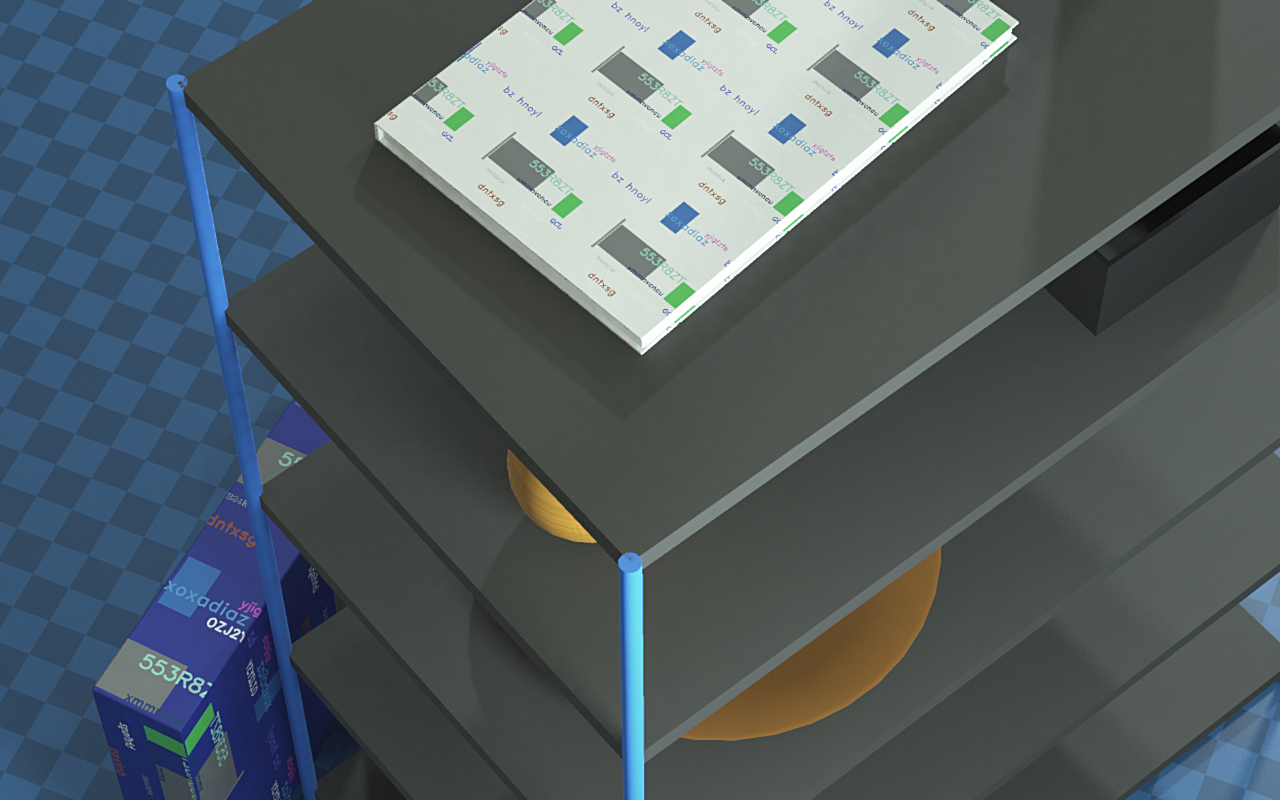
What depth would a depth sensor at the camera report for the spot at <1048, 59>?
1.36 meters.
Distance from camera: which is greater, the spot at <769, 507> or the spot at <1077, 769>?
The spot at <1077, 769>.
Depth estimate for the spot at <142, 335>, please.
2.05 meters.
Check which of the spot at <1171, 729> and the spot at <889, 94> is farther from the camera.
The spot at <1171, 729>.
